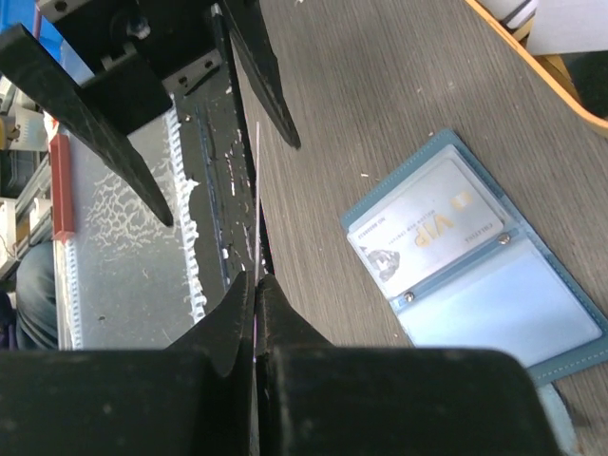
Q: Let me know the depth of pixel (589, 382).
A: Roughly 23.0 centimeters from the viewpoint.
Q: Where along the depth axis is pixel (231, 318), counting from the camera?
A: Pixel (231, 318) sits about 9.7 centimeters away.
Q: Pixel (593, 101): more than 50 centimeters from the lens or not?
A: no
Q: Measure pixel (593, 101) to pixel (442, 145), straight line.
A: Best guess: 8.1 centimeters.
Q: Please tell me the depth of pixel (544, 279) as seen from the camera.
A: Somewhere near 23.8 centimeters.
Q: whats closer to the camera pixel (78, 28) or pixel (442, 145)
A: Pixel (78, 28), by the look of it.
